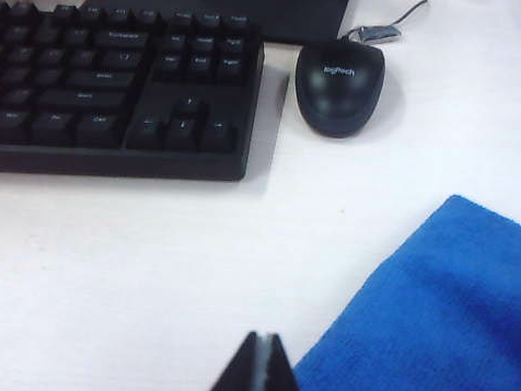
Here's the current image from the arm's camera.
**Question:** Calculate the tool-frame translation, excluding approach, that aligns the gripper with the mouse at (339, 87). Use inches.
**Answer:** Right: 1.0 inches, down: 1.8 inches

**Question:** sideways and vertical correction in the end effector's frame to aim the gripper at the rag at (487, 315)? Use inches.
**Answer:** Right: 3.1 inches, down: 3.1 inches

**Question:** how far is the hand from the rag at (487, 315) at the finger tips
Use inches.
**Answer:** 5.3 inches

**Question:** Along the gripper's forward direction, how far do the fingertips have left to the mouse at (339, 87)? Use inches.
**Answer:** 9.1 inches

